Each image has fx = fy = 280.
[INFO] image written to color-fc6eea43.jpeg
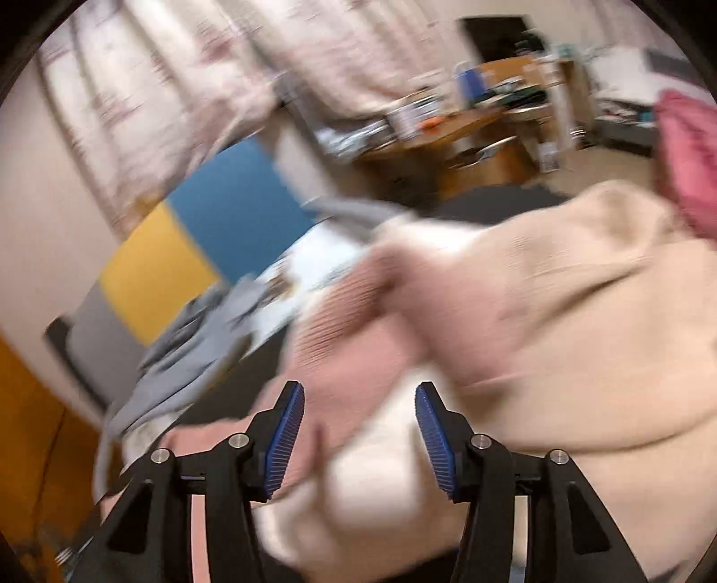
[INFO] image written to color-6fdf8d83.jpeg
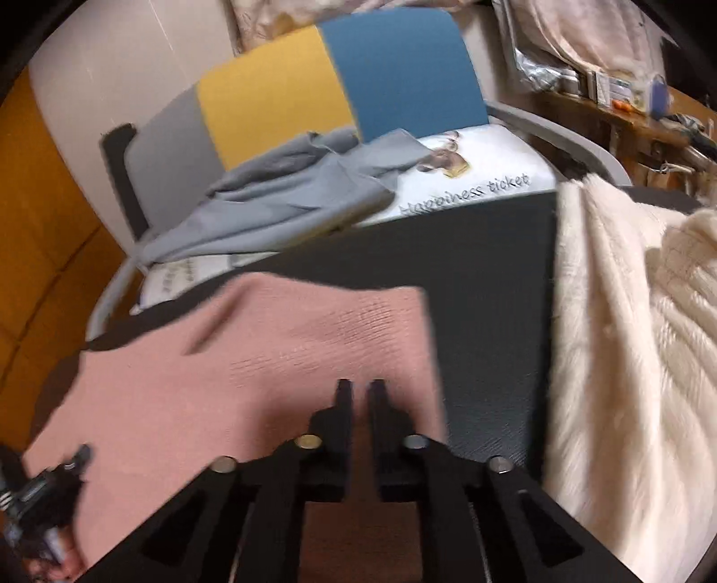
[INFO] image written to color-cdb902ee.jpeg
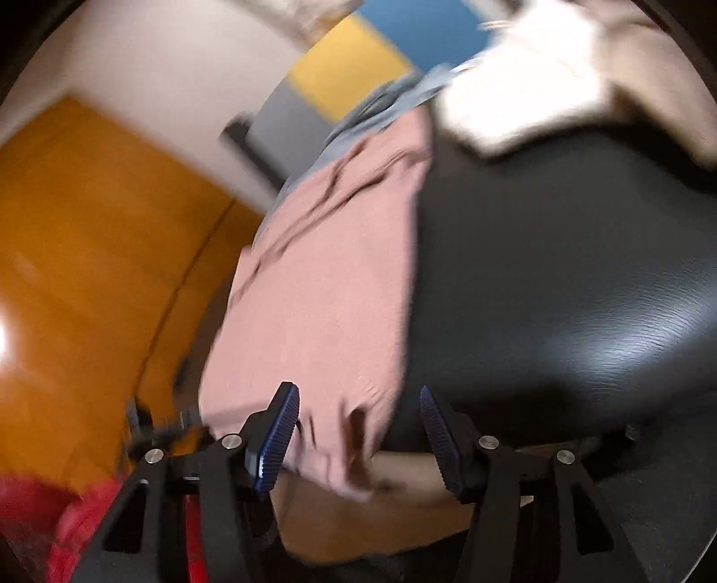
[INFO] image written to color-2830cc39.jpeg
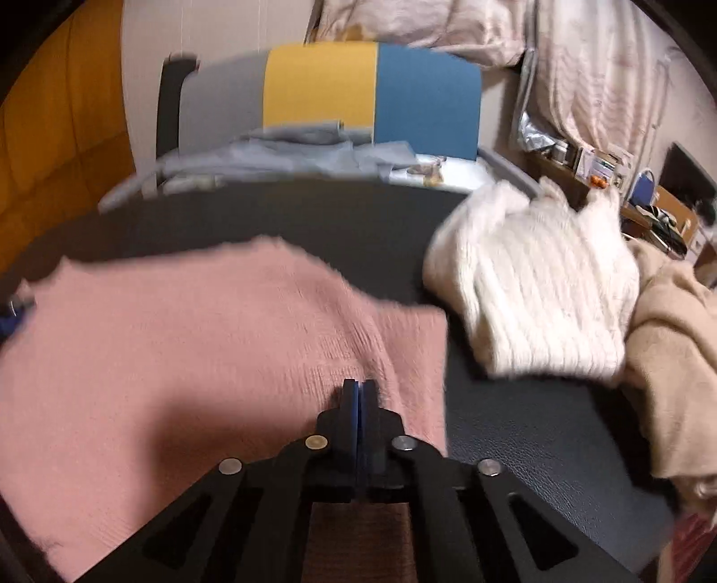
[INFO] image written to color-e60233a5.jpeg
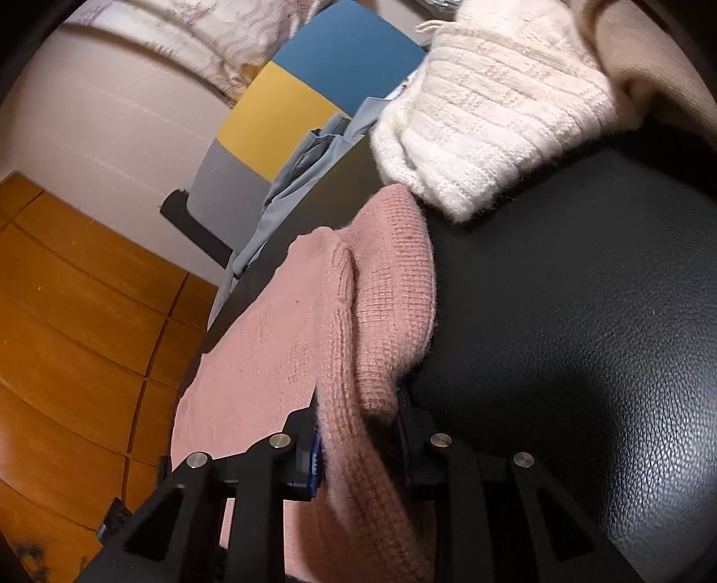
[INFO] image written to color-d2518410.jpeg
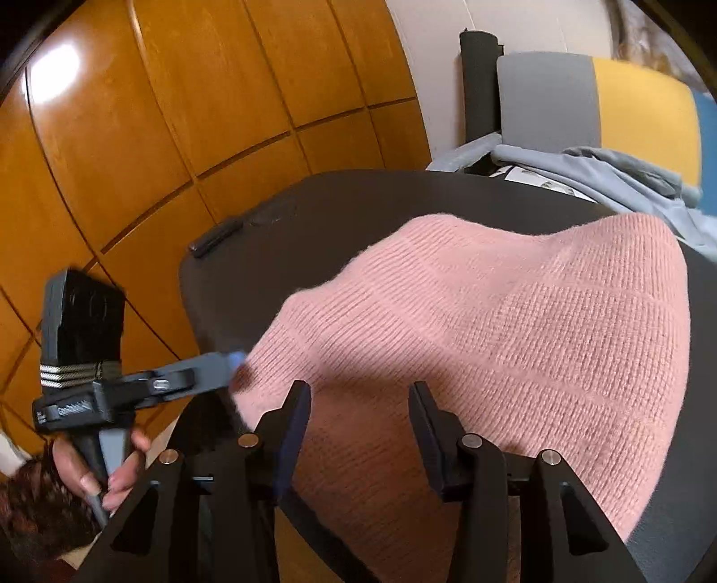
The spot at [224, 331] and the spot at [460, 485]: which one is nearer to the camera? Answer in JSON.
{"estimate": "spot at [460, 485]"}
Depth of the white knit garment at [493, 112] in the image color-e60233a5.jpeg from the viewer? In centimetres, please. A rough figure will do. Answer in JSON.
{"estimate_cm": 11}
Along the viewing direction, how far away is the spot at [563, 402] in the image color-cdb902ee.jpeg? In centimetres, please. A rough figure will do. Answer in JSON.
{"estimate_cm": 9}
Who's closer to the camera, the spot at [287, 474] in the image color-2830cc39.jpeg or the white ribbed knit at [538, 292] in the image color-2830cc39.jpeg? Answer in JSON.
{"estimate": "spot at [287, 474] in the image color-2830cc39.jpeg"}
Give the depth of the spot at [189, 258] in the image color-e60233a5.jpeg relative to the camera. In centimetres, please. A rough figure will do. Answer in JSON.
{"estimate_cm": 143}
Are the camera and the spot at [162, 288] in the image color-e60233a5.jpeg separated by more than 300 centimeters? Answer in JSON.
{"estimate": false}
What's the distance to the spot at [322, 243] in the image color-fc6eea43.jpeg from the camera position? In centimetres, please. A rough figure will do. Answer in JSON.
{"estimate_cm": 75}
